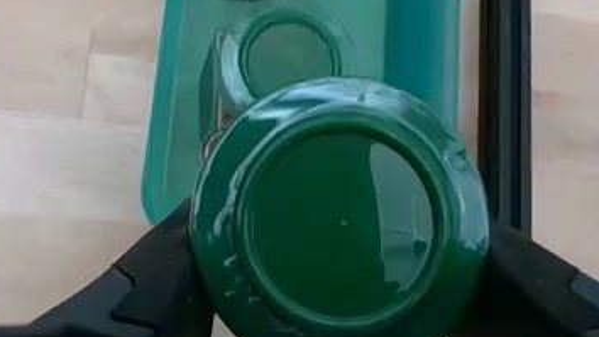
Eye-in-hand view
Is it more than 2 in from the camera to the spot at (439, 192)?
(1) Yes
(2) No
1
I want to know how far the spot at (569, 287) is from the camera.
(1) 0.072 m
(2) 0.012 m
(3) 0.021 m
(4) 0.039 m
1
